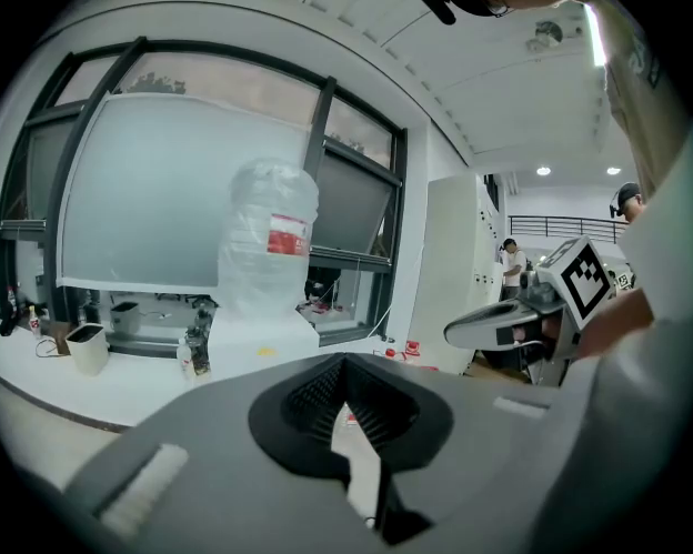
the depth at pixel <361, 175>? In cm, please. 128.2
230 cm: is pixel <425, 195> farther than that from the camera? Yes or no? no
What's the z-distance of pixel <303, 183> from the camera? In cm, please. 42.1
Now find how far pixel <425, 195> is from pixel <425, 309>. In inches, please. 38.4
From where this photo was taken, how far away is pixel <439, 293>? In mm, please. 1188
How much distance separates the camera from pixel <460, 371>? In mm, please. 1309
